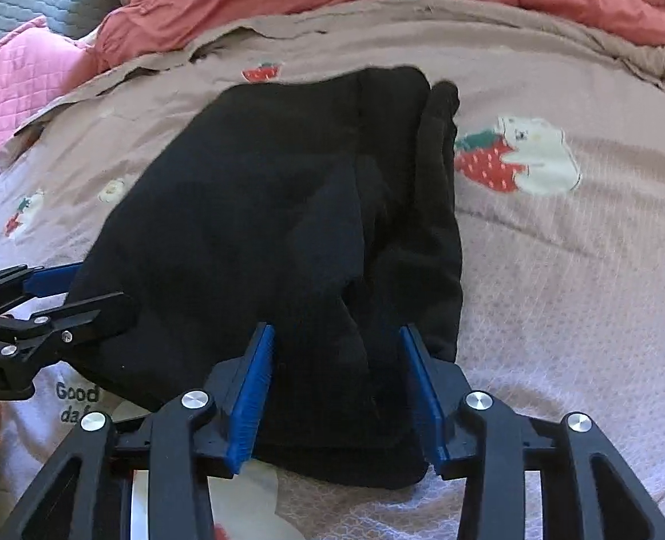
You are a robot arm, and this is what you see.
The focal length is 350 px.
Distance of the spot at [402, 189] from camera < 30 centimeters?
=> Yes
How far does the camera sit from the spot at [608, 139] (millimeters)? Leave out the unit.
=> 186
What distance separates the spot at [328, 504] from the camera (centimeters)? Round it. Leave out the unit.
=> 12
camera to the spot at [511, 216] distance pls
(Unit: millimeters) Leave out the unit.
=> 182
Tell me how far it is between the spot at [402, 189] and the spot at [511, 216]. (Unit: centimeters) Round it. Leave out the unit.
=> 7
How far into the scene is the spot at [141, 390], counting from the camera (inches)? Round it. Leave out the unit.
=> 5
